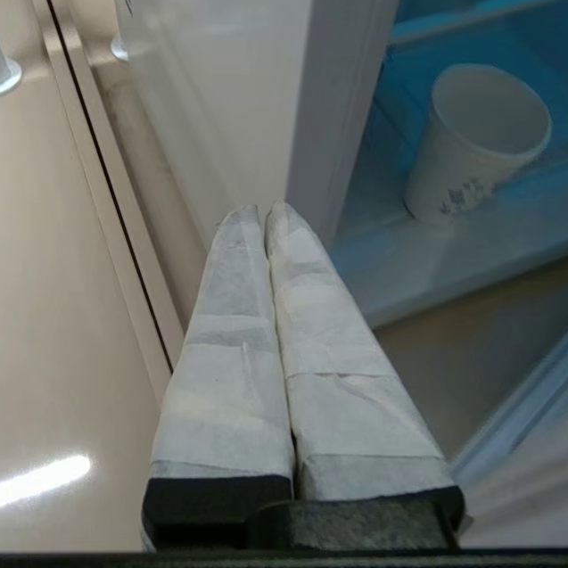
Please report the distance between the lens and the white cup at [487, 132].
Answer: 372 mm
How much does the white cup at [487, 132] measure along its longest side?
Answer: 92 mm
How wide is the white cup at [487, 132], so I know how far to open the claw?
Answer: 63 mm
